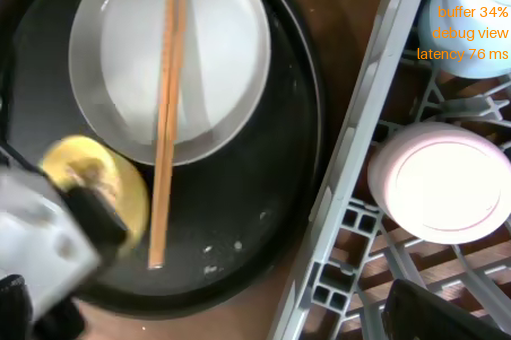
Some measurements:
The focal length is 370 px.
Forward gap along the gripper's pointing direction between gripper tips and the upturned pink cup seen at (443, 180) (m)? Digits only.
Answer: 0.088
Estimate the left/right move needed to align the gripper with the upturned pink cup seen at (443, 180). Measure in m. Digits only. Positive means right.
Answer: 0.118
